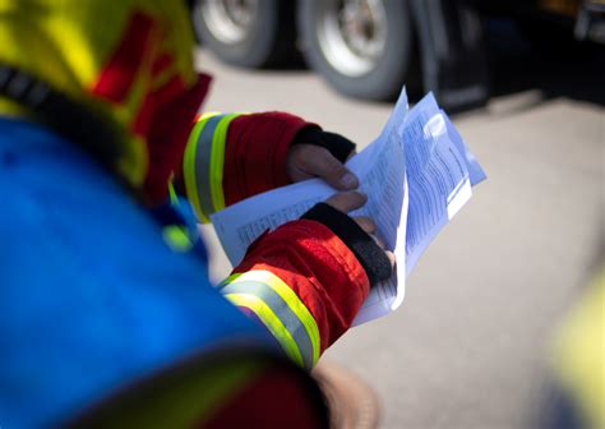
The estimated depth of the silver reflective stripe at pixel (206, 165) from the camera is 1.59 meters.
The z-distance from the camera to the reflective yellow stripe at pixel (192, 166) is 1.59 meters.
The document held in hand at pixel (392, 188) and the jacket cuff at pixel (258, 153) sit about 0.18 meters from each other.
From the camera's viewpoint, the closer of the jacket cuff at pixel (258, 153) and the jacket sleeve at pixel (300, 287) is the jacket sleeve.
